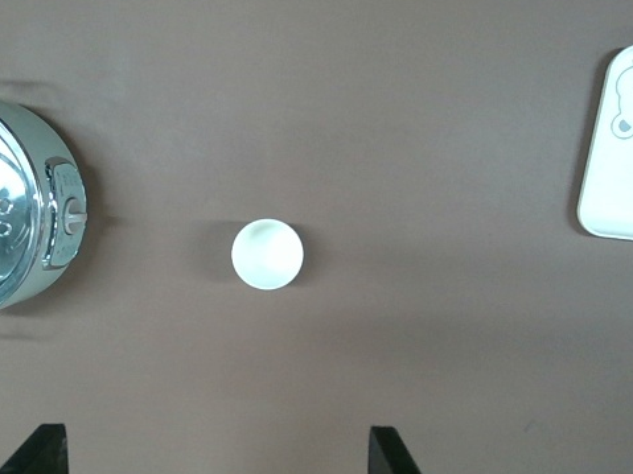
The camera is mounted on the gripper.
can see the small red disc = NO.
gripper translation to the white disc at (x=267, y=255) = Right 3.0 cm, up 3.0 cm and forward 43.4 cm.
